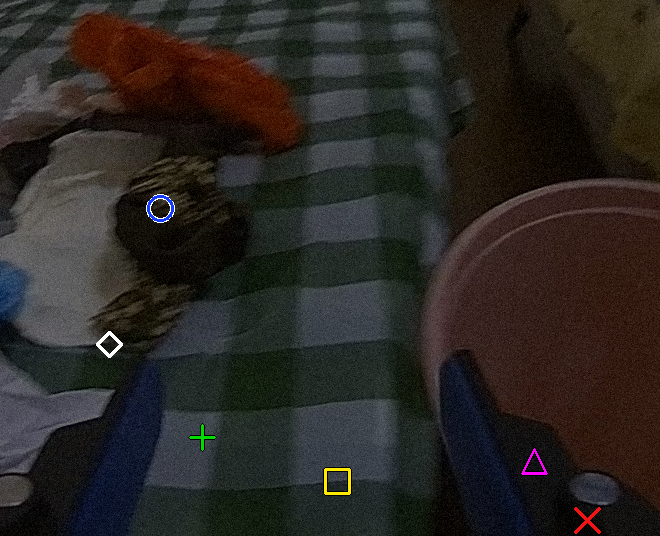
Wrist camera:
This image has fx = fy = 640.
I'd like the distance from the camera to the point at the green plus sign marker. 0.209 meters
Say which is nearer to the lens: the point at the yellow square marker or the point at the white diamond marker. the point at the yellow square marker
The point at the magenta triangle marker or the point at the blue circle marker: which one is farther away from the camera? the point at the blue circle marker
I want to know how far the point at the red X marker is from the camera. 0.072 meters
